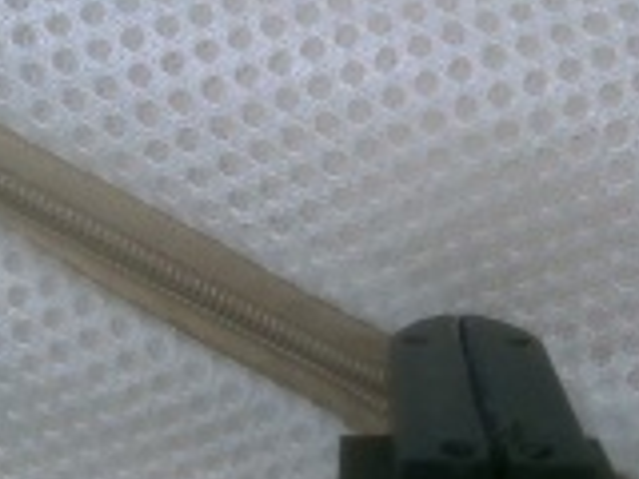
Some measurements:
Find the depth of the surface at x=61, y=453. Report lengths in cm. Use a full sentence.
The z-distance from the camera to the surface at x=61, y=453 is 11.8 cm.
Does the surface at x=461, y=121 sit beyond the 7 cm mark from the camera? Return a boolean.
true
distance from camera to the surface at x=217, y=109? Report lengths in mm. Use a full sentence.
The surface at x=217, y=109 lies at roughly 118 mm from the camera.
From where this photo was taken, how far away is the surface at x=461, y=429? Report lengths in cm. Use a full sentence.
In this image, the depth of the surface at x=461, y=429 is roughly 7.2 cm.
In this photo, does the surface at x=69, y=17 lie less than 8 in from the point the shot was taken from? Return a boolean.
true
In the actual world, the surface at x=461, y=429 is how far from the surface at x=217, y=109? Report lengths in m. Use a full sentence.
In the real scene, the surface at x=461, y=429 and the surface at x=217, y=109 are separated by 0.062 m, point to point.
